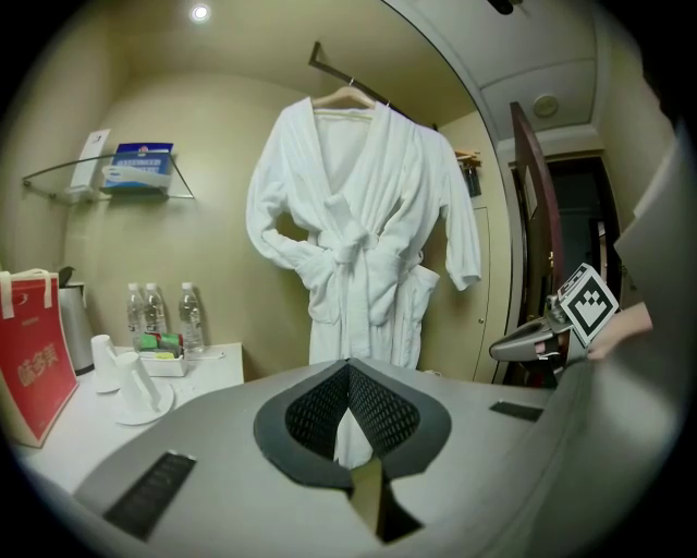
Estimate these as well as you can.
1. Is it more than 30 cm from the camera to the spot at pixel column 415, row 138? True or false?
true
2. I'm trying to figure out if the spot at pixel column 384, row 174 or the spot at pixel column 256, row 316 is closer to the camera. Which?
The spot at pixel column 384, row 174 is closest.
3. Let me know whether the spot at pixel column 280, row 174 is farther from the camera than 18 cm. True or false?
true
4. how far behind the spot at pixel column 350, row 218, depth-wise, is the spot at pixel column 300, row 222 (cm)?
Around 6.5 cm, I think.
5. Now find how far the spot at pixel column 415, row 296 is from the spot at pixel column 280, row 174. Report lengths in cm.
roughly 48.9 cm
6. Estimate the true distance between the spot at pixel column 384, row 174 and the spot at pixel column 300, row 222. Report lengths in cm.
It comes to 24.4 cm.
